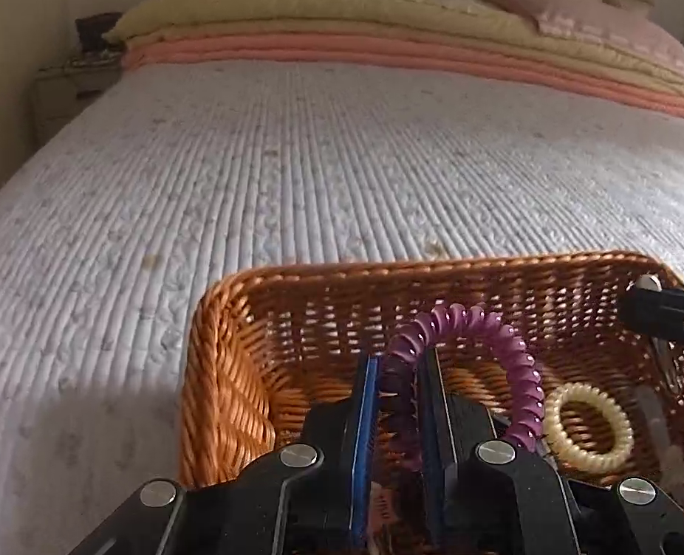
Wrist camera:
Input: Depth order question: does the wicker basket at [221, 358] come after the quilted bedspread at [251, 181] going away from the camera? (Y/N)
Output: N
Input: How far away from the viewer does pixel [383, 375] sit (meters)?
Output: 0.126 meters
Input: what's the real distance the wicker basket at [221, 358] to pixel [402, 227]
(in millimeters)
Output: 233 millimeters
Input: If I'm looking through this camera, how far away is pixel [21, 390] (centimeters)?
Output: 21.7 centimeters
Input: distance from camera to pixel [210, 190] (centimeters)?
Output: 40.9 centimeters
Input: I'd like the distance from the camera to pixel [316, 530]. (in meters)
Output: 0.070 meters
